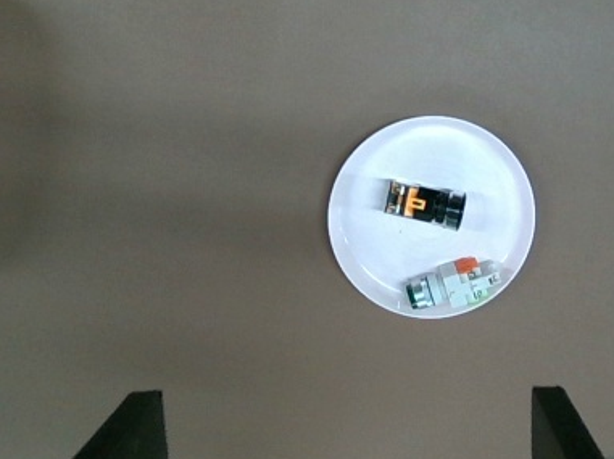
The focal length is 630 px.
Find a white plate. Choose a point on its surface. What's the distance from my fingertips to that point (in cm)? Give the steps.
Where the fingertips would meet: pixel (347, 400), depth ≈ 16.4 cm
White plate: pixel (443, 153), depth ≈ 55.9 cm
Ahead = object depth - fingertip depth = 55.9 - 16.4 = 39.5 cm
Right of the fingertips ≈ 6.0 cm
Down from the fingertips ≈ -7.7 cm
Distance = sqrt(ahead^2 + right^2 + down^2) = sqrt(39.5^2 + 6.0^2 + (-7.7)^2) = 40.7 cm
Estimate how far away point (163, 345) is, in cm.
58.6
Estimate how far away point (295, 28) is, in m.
0.54
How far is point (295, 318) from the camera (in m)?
0.58
